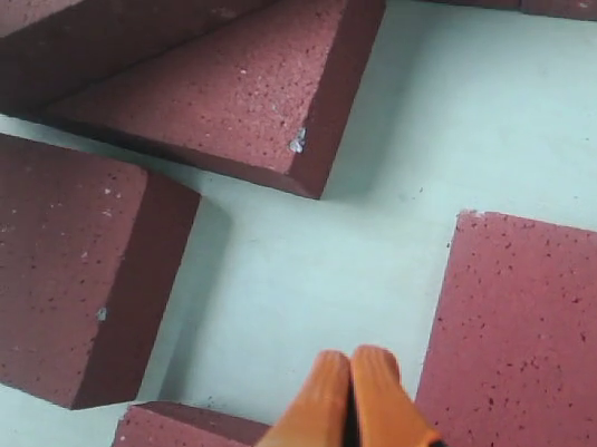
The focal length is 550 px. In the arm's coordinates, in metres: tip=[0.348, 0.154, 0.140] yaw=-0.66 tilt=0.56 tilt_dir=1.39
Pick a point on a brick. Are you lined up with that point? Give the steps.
Brick: pixel (95, 227)
Where the gripper would land: (424, 358)
Error right in the image ≈ -0.163 m
Error up in the image ≈ 0.058 m
Image right, in the arm's axes = (cos(yaw), sin(yaw)) = (cos(-0.66), sin(-0.66)) = (0.790, -0.613)
Image up, in the arm's axes = (-sin(yaw), cos(yaw)) = (0.613, 0.790)
Move = error right × image right + error up × image up = -0.163 × (0.790, -0.613) + 0.058 × (0.613, 0.790) = (-0.093, 0.146) m
Goal = tip + move = (0.348, 0.154) + (-0.093, 0.146) = (0.255, 0.300) m
Distance to move = √((-0.093)² + 0.146²) = 0.173 m
Lined up (within 0.02 m)? 0.173 ≥ 0.02, so no
